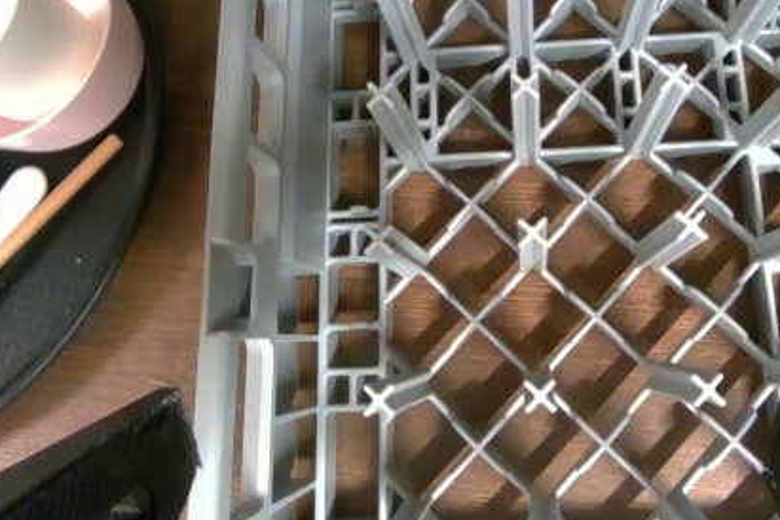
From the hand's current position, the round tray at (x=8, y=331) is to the left.
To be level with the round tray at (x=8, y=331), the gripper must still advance 179 millimetres.
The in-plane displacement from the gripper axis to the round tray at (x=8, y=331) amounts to 241 millimetres left and 118 millimetres down.
